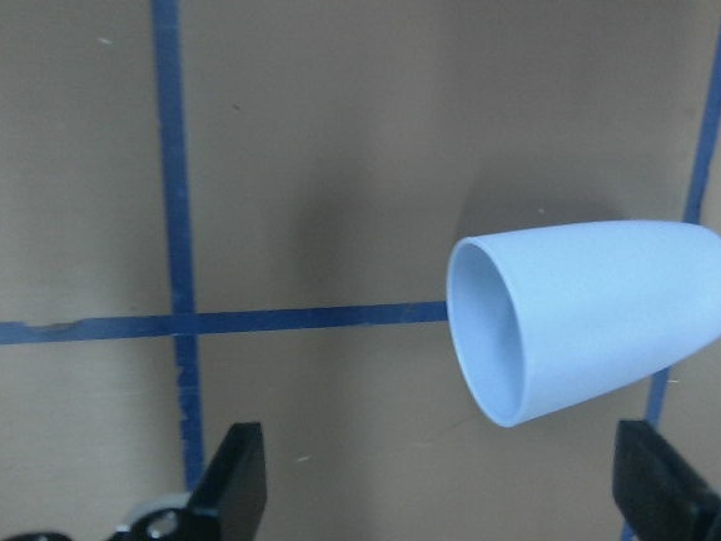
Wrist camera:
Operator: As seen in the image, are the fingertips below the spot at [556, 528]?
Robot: No.
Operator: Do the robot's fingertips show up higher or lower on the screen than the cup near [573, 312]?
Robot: The robot's fingertips are lower in the picture.
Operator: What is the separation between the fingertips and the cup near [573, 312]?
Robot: Around 8.6 centimeters, I'd say.
